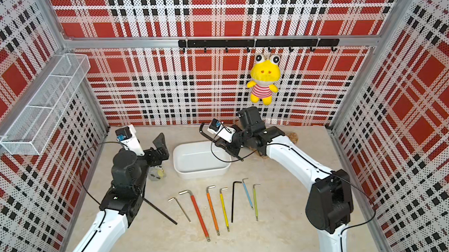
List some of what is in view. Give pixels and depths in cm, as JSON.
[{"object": "red handled hex key", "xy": [195, 204], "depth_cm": 96.2}, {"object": "yellow handled hex key", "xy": [223, 206], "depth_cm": 95.7}, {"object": "orange handled hex key", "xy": [212, 210], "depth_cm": 94.2}, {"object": "long black hex key", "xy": [144, 200], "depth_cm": 97.6}, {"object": "small silver hex key", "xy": [173, 198], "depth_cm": 97.7}, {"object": "yellow frog plush toy", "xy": [265, 72], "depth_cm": 93.0}]
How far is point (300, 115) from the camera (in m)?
1.245
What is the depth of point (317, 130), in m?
1.236
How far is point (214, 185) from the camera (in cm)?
102.2
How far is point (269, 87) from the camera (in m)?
1.003
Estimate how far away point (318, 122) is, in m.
1.259
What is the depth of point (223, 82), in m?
1.101
